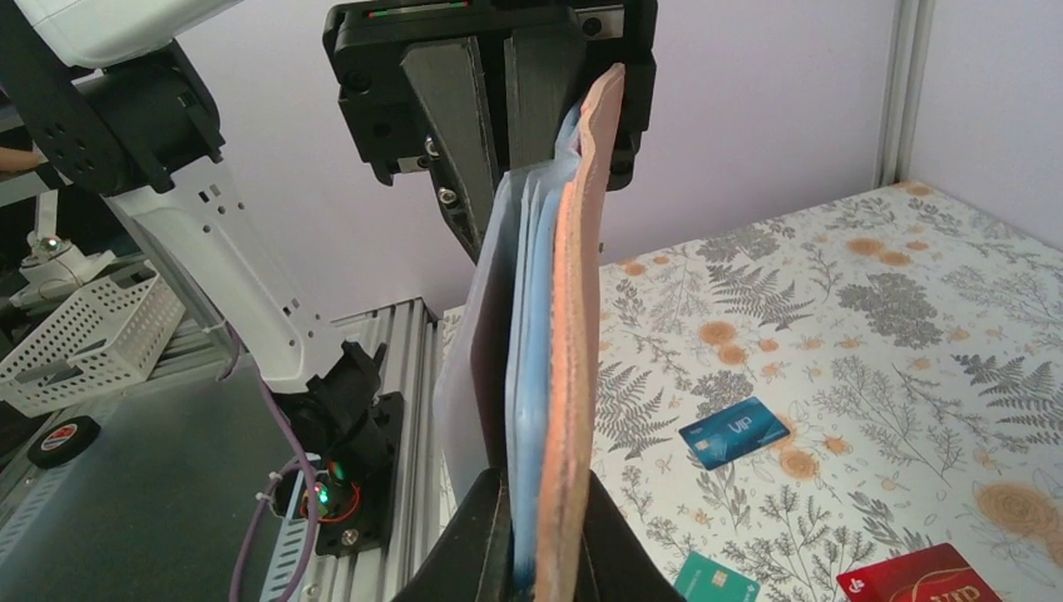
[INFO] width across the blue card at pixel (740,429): 4.8 centimetres
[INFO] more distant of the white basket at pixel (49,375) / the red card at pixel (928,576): the white basket
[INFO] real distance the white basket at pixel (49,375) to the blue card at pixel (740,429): 95.7 centimetres
